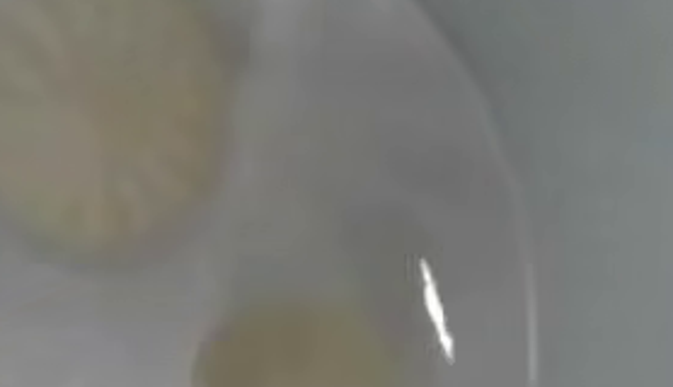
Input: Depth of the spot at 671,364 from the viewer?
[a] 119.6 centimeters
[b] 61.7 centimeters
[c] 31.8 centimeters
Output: c
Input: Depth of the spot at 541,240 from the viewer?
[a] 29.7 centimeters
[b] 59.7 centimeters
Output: a
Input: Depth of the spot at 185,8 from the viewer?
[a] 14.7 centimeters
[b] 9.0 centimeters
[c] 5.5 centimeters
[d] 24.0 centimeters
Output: d
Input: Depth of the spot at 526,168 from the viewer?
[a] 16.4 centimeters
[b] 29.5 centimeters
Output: b
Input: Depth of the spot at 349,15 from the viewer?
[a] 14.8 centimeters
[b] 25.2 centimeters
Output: b
